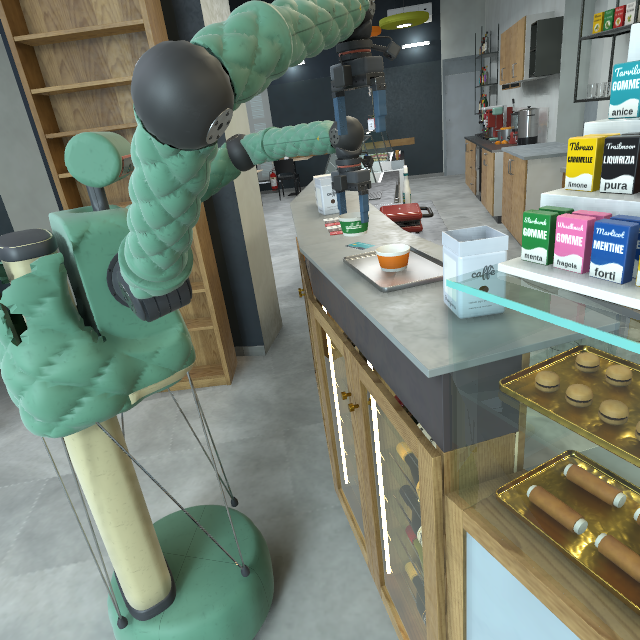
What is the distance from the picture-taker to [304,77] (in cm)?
1022.4

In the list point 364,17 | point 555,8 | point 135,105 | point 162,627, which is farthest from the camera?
point 555,8

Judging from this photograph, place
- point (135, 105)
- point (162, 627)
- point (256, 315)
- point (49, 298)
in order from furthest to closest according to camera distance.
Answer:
point (256, 315) > point (162, 627) > point (49, 298) > point (135, 105)

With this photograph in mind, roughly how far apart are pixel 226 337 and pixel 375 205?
1460mm

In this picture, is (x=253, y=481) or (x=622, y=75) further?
(x=253, y=481)

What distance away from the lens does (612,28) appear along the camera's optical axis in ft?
10.707

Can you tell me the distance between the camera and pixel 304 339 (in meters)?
3.531

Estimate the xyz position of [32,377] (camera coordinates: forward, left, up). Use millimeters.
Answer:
(996, 607, -121)

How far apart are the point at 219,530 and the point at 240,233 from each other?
1.898 meters

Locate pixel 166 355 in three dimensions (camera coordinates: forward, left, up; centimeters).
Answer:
(116.7, 37.9, -8.8)

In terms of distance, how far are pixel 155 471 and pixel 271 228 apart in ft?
18.384

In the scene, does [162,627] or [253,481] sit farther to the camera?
[253,481]

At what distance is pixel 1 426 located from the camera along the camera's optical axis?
2905 mm

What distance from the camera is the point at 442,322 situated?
0.875 m

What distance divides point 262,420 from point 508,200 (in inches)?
156.80

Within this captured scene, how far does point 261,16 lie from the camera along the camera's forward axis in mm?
600

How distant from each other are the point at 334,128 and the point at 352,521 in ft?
4.294

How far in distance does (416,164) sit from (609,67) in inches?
281.72

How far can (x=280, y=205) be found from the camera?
949.6 centimetres

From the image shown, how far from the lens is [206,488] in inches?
85.64

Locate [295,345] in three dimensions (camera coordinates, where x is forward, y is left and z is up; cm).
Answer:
(345.5, 17.9, -18.7)

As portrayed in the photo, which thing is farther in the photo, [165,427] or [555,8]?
[555,8]

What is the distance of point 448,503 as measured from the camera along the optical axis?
0.830 metres
